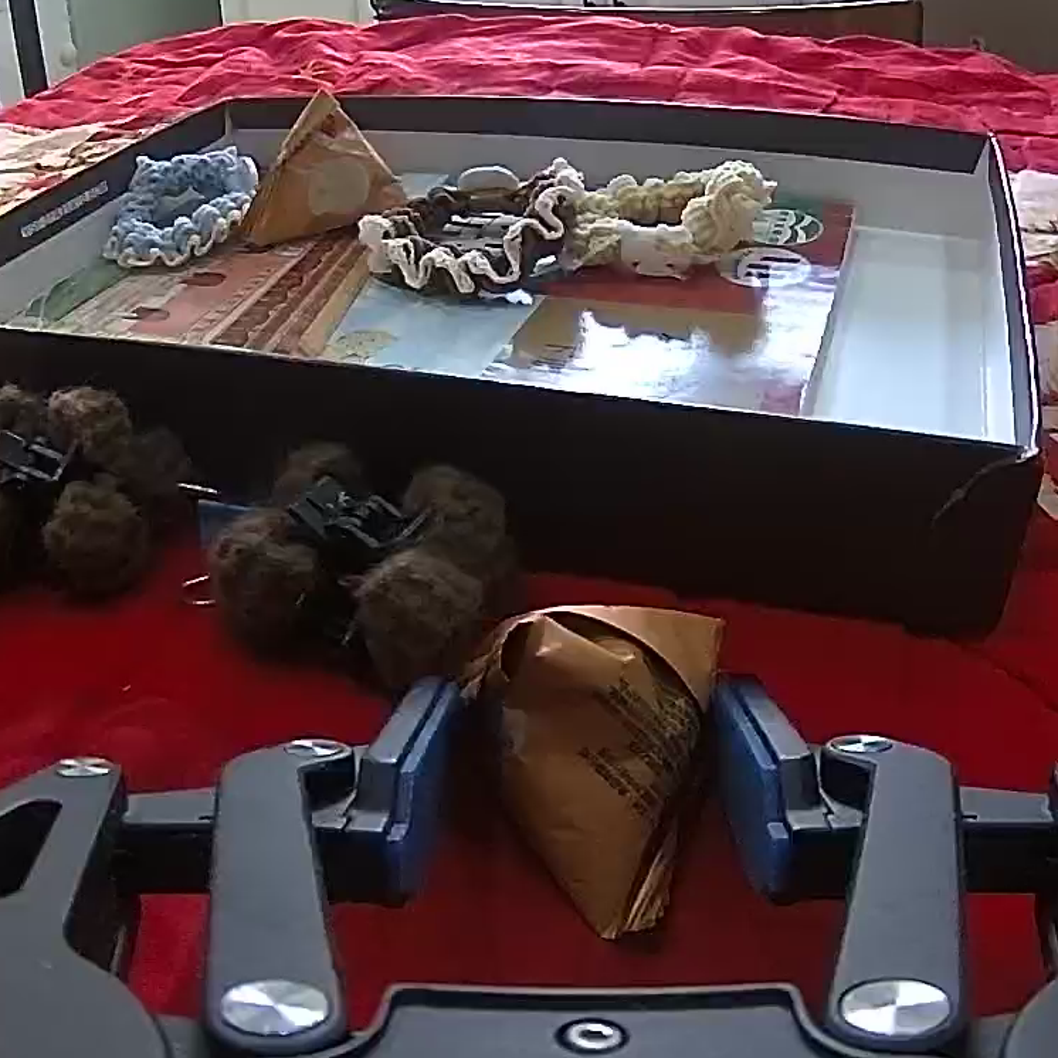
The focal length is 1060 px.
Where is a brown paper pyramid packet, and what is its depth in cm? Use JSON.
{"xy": [592, 692], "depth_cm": 12.7}
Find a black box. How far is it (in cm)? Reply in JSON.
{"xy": [891, 501], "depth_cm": 18.3}
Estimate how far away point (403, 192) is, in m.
0.362
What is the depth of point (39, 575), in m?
0.212
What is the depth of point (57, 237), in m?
0.343
